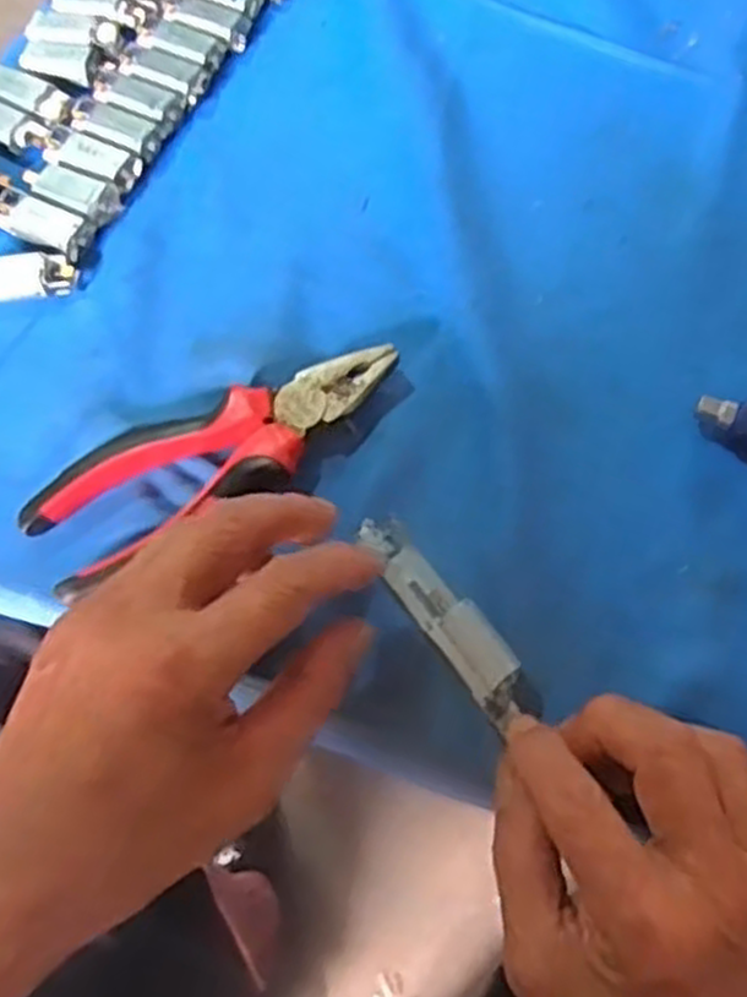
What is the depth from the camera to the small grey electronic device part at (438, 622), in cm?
35.2
